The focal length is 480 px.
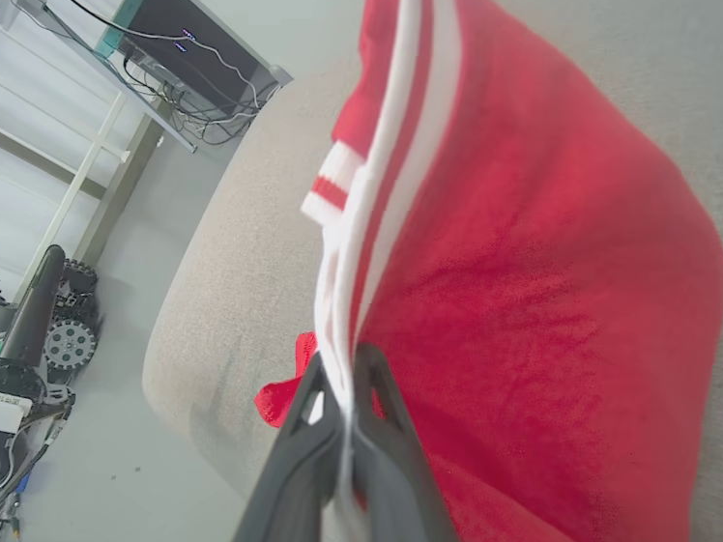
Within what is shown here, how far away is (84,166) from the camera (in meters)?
2.17

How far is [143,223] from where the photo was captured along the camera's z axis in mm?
2030

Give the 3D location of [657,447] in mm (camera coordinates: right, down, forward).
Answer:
(103, 61, 168)

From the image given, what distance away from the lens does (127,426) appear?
4.607ft

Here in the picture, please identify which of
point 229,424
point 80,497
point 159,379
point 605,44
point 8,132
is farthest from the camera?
point 8,132

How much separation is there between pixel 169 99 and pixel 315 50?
2.874 feet

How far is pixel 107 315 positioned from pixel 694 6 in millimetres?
2046

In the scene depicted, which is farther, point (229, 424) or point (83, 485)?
point (83, 485)

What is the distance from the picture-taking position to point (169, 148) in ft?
7.08

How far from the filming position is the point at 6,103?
1.94 meters

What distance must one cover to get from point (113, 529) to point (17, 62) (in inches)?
75.20

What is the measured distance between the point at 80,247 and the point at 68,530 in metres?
1.30

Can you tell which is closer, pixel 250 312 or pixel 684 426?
pixel 684 426

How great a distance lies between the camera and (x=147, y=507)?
117.6 centimetres

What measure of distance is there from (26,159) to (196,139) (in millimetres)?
873

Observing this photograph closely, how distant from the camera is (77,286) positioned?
1967 millimetres

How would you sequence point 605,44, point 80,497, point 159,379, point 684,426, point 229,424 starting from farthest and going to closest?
point 80,497, point 159,379, point 229,424, point 605,44, point 684,426

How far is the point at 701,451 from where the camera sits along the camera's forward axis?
18.0cm

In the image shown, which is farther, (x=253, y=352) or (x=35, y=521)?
(x=35, y=521)

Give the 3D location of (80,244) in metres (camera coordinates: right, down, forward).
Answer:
(-1.351, -0.126, 2.226)

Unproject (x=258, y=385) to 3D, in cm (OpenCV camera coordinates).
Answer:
(-8.6, 9.6, 39.3)

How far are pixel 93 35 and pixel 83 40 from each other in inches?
2.01

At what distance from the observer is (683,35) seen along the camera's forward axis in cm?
26.5
